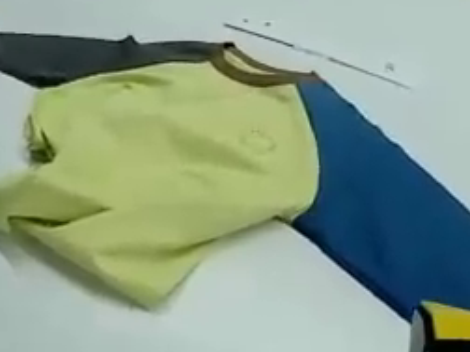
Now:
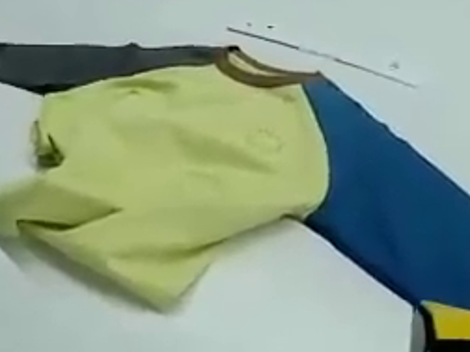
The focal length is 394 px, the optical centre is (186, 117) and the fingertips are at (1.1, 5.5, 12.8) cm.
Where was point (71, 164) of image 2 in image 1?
[64, 160]
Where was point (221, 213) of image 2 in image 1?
[210, 213]
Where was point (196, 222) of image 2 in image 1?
[186, 222]
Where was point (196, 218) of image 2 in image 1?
[186, 218]
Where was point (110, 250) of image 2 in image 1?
[98, 248]
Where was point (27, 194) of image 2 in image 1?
[17, 190]
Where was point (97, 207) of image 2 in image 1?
[87, 206]
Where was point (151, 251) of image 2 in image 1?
[142, 249]
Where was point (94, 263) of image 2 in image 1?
[81, 260]
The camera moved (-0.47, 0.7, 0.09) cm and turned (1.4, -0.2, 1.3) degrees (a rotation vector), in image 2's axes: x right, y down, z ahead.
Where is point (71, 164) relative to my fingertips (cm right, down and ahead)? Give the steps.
Match in image 1: (64, 160)
Lens distortion: small
Corrected for the turn = (64, 160) rotated by (-1.4, 0.2, -1.3) degrees = (66, 172)
Shift in y = 172 - 164 = 8 px, too small to triangulate
Depth by eye ≈ 29.3 cm
Right of the camera ≈ -8.9 cm
Down from the camera ≈ 3.7 cm
From the fingertips = (right, down, depth) - fingertips = (-8.9, 3.7, 29.3) - (1.1, 5.5, 12.8) = (-10.0, -1.8, 16.5) cm
Would closing now pinch that exact spot? no
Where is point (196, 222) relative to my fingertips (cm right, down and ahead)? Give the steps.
Match in image 1: (186, 222)
Lens distortion: small
Corrected for the turn = (186, 222) rotated by (-1.4, 0.2, -1.3) degrees = (190, 232)
Shift in y = 232 - 222 = 10 px
Pixels from centre = 232 - 117 = 115 px
Depth = (focal length × move down - pixels from centre × move ahead) / shift = (394 × 0.7 - 115 × 0.09) / 10 = (275.8 - 10.35) / 10 = 265.45 / 10 = 26.5 cm
Right of the camera ≈ 0.7 cm
Down from the camera ≈ 7.3 cm
From the fingertips = (right, down, depth) - fingertips = (0.7, 7.3, 26.5) - (1.1, 5.5, 12.8) = (-0.4, 1.8, 13.7) cm
Would closing now pinch that exact spot? no
